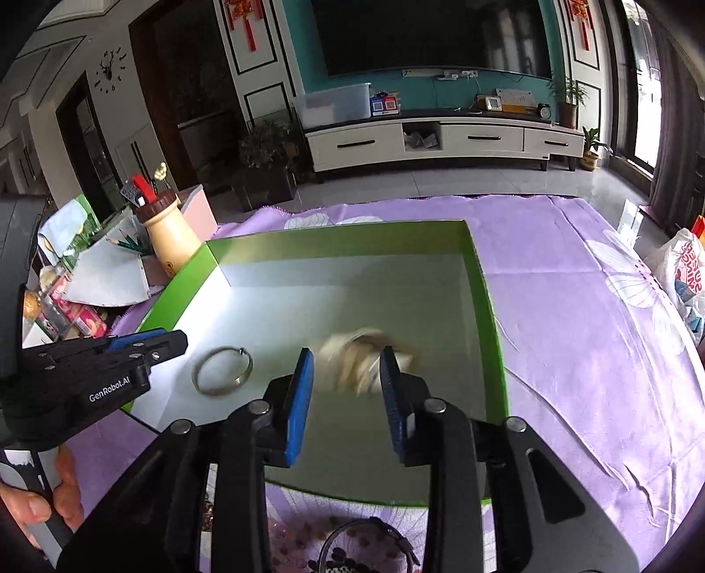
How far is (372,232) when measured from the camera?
23.5cm

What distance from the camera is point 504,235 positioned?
0.995ft

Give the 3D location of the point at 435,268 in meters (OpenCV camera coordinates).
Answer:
(0.082, -0.017, 0.246)

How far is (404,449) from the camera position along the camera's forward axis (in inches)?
2.55

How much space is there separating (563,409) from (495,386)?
101 millimetres

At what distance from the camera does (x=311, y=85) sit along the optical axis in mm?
1520

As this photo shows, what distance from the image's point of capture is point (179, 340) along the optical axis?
0.159 meters

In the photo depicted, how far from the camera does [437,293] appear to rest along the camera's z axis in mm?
249

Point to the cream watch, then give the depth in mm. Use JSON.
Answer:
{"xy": [366, 357], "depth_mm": 206}

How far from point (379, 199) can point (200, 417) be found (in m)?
1.401

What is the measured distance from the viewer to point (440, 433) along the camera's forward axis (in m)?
0.063

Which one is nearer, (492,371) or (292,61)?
(492,371)

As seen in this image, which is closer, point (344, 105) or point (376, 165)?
point (344, 105)

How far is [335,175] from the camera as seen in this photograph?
1742 mm

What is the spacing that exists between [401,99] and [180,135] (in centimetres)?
208.0

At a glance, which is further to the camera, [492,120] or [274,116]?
[274,116]

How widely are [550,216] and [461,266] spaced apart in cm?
23.7

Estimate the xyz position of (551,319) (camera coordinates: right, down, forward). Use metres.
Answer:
(0.190, 0.031, 0.201)
